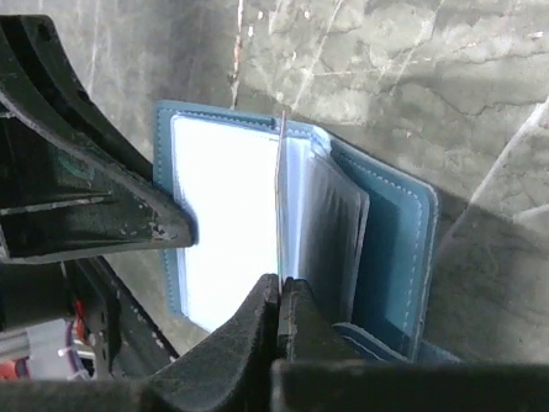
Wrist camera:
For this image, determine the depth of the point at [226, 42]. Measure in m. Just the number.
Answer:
0.233
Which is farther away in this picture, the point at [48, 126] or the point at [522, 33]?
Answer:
point at [48, 126]
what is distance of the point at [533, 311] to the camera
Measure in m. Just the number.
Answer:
0.130
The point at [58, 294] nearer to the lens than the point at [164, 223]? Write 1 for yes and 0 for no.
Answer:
0
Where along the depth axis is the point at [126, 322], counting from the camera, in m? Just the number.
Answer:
0.400
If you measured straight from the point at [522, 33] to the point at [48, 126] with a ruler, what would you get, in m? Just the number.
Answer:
0.177
